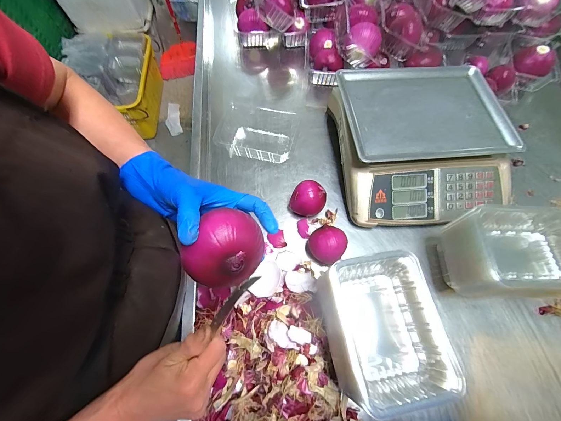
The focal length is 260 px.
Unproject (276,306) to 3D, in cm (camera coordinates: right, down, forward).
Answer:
(-0.6, 16.6, 44.3)

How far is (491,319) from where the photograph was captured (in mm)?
473

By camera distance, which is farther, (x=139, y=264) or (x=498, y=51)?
(x=498, y=51)

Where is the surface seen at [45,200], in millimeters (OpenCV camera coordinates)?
(-167, -7, 182)

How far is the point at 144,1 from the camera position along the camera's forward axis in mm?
1478

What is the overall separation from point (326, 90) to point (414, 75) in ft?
0.71

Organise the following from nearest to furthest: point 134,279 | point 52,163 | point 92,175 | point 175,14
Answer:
point 52,163 < point 92,175 < point 134,279 < point 175,14

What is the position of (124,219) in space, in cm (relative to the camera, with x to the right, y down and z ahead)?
(-20.6, 1.2, 33.9)

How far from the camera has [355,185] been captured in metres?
0.51

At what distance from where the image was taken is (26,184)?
0.574 feet

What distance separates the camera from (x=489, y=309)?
478mm

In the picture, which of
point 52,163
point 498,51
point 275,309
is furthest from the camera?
point 498,51

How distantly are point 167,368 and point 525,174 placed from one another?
0.82 metres

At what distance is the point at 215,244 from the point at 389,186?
387 millimetres

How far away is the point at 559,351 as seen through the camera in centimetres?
46.0

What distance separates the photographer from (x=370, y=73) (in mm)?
562

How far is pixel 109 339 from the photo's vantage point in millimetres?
291

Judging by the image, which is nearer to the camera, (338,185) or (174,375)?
(174,375)

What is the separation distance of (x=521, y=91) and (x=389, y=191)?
59.1 cm

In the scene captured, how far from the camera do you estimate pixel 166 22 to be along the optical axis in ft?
4.88

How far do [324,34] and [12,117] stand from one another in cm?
72.8

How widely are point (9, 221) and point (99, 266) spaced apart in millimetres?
82

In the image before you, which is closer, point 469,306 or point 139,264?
point 139,264
